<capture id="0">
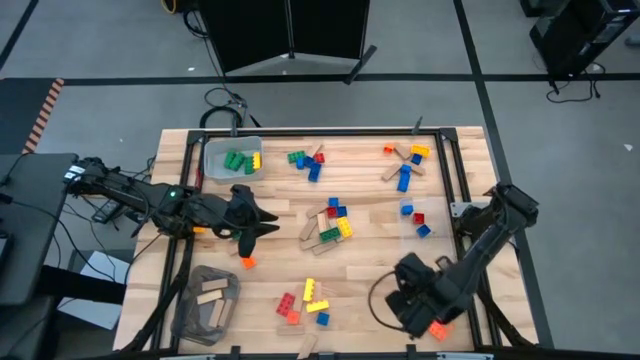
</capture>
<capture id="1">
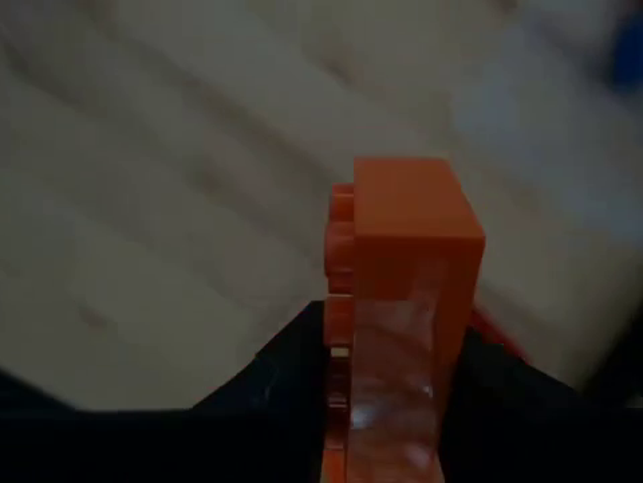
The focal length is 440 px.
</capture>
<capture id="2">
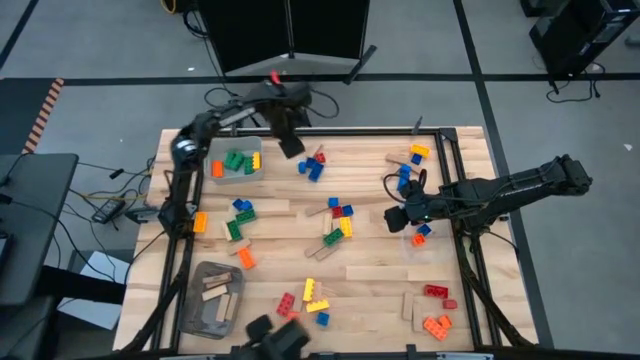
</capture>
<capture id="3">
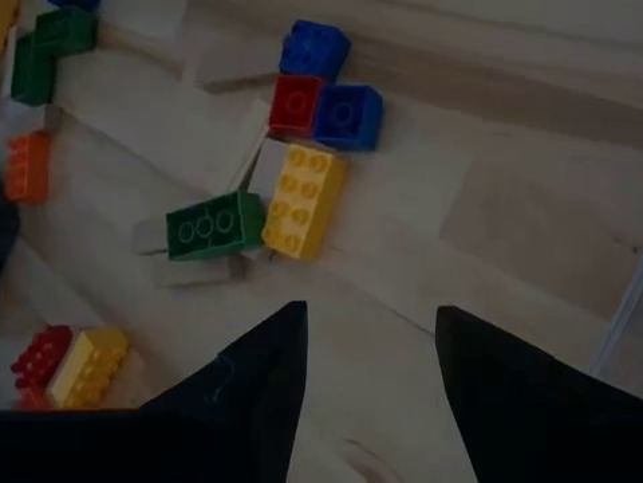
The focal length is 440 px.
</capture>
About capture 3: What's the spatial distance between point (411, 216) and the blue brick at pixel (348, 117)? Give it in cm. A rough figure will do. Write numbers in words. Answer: Seven centimetres.
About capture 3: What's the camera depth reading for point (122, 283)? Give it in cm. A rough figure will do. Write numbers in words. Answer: Thirty-seven centimetres.
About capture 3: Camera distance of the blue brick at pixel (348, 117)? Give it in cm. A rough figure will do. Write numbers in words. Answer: Twenty-four centimetres.
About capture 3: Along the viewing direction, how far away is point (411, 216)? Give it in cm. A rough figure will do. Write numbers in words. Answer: Twenty-four centimetres.
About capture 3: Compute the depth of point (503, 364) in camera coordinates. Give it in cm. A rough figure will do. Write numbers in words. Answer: Seven centimetres.
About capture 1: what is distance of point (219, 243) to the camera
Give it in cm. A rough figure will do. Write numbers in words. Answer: Twenty-five centimetres.
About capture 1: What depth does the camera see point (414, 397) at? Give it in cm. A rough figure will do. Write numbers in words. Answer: Eight centimetres.
